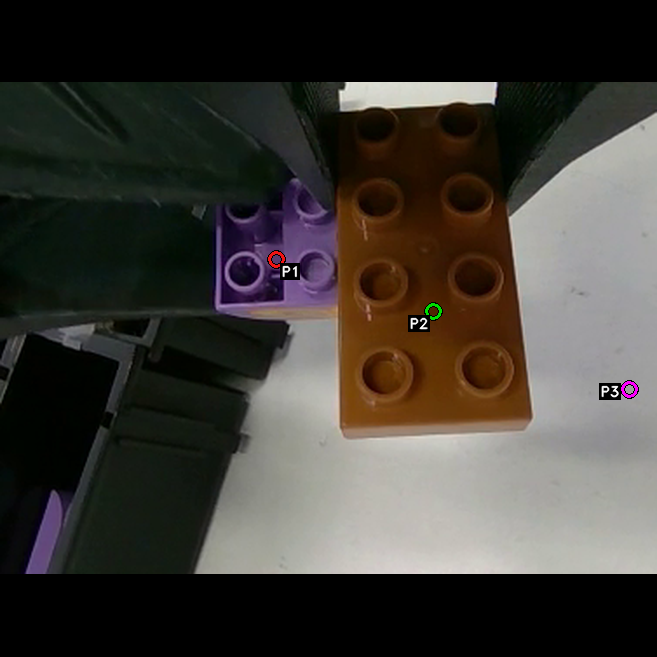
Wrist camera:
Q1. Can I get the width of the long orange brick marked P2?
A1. 3.2 cm

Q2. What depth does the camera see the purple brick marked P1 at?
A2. 15.9 cm

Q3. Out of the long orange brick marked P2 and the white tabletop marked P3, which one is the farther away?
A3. The white tabletop

